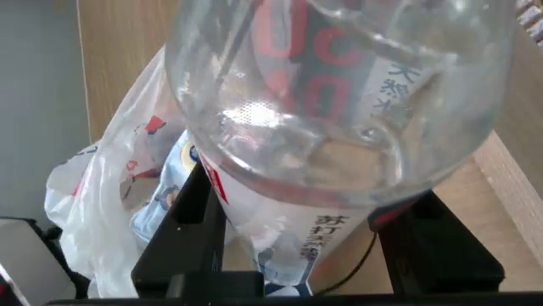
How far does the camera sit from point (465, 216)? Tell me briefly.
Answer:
Point (465, 216) sits 0.335 metres from the camera.
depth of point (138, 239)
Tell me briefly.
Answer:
Measured from the camera, point (138, 239) is 0.252 metres away.
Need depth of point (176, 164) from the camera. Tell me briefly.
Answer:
Point (176, 164) appears at a camera distance of 0.287 metres.
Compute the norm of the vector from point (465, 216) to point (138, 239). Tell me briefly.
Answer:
Between point (465, 216) and point (138, 239), the distance is 0.366 metres.
